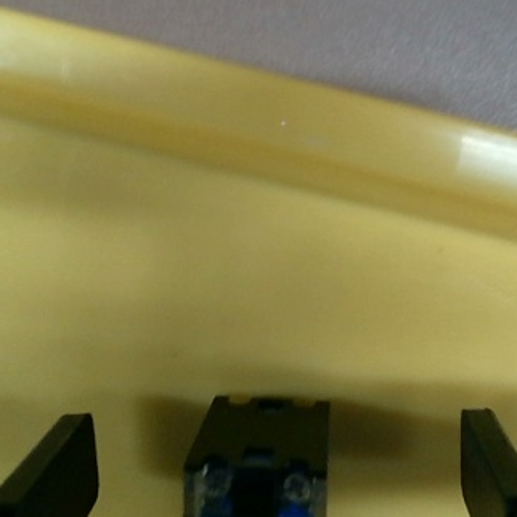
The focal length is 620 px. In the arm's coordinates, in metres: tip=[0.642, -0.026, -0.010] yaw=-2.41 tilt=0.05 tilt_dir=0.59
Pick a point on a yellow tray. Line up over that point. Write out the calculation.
Yellow tray: at (284, 142)
Spot straight below the gripper: (278, 424)
Gap right in the picture ≈ 0.007 m
Gap up in the picture ≈ 0.075 m
Picture right, in the arm's axes = (cos(yaw), sin(yaw)) = (cos(-2.41), sin(-2.41)) = (-0.744, -0.668)
Picture up, in the arm's axes = (-sin(yaw), cos(yaw)) = (0.668, -0.744)
Move = gap right · picture right + gap up · picture up = 0.007 · (-0.744, -0.668) + 0.075 · (0.668, -0.744) = (0.045, -0.060) m
Target = tip + move = (0.642, -0.026) + (0.045, -0.060) = (0.687, -0.086) m
Length of the move = √(0.045² + (-0.060)²) = 0.075 m
Already lined up (within 0.02 m)? 0.075 ≥ 0.02, so no
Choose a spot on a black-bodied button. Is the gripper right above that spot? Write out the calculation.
Black-bodied button: at (256, 482)
Spot straight below the gripper: (278, 424)
Gap right in the picture ≈ 0.000 m
Gap up in the picture ≈ 0.006 m (as if seen from straight overhead; perspective puts the point's pixel below the landing spot)
Picture right, in the arm's axes = (cos(yaw), sin(yaw)) = (cos(-2.41), sin(-2.41)) = (-0.744, -0.668)
Picture up, in the arm's axes = (-sin(yaw), cos(yaw)) = (0.668, -0.744)
Move = gap right · picture right + gap up · picture up = 0.000 · (-0.744, -0.668) + 0.006 · (0.668, -0.744) = (0.004, -0.004) m
Target = tip + move = (0.642, -0.026) + (0.004, -0.004) = (0.646, -0.030) m
Length of the move = √(0.004² + (-0.004)²) = 0.006 m
Lined up (within 0.02 m)? 0.006 < 0.02, so yes
